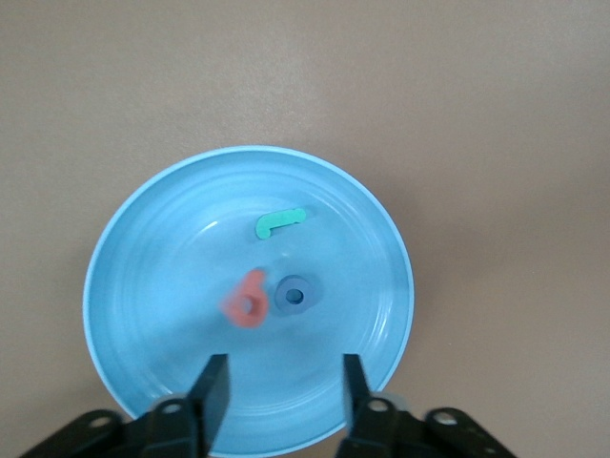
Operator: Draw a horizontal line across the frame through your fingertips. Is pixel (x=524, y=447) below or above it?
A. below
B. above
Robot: A. below
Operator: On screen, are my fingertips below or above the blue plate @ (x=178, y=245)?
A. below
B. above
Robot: A. below
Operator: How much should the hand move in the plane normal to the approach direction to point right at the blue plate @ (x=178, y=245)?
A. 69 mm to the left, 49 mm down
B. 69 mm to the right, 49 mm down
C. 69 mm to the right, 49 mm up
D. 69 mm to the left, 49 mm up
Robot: D. 69 mm to the left, 49 mm up
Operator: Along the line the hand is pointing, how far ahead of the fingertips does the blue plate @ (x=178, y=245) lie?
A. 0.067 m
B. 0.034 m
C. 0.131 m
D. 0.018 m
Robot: A. 0.067 m
